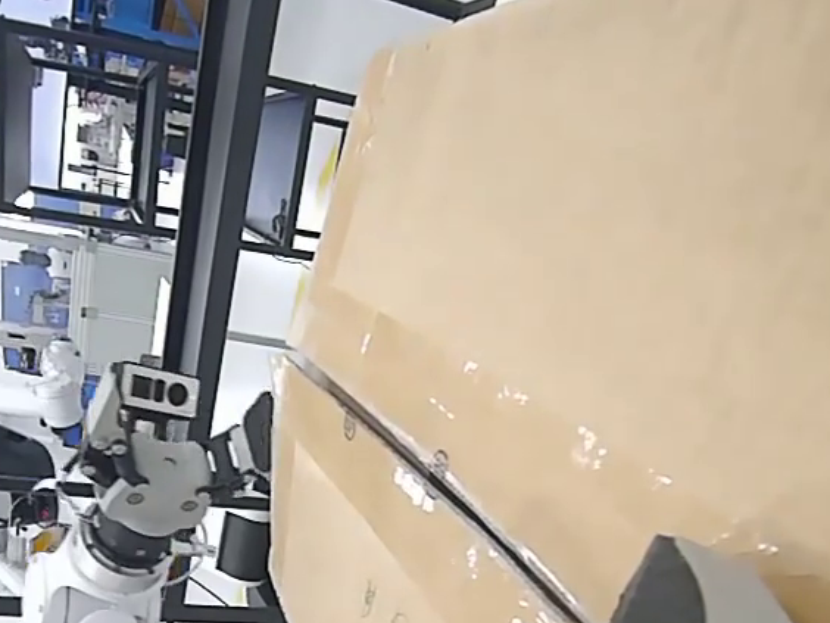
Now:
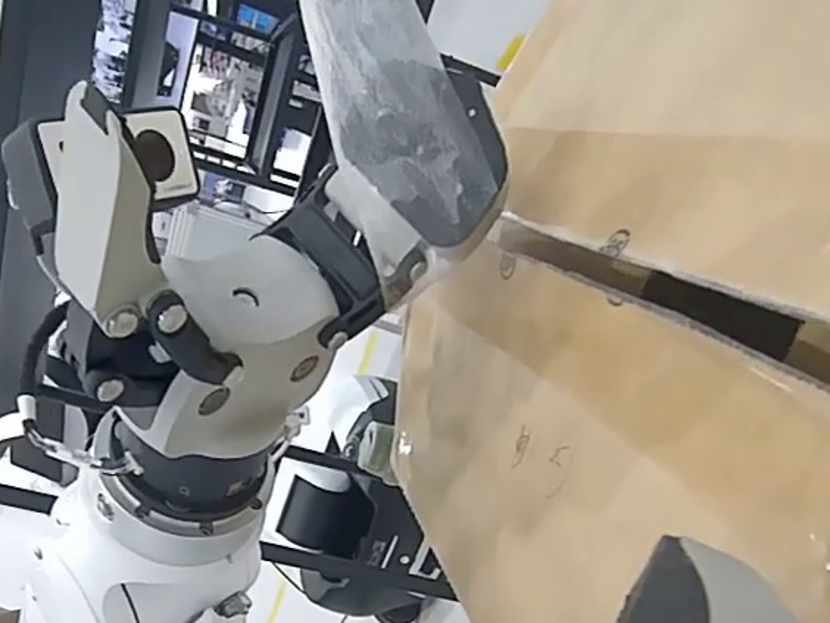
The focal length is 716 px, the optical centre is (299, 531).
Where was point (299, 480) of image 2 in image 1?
[231, 517]
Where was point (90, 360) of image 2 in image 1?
moved
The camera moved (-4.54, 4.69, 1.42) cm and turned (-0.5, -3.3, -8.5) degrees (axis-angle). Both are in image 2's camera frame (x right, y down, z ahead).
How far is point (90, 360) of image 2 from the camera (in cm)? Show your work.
Match in image 1: it moved, so can't triangulate
Depth ≈ 19.6 cm
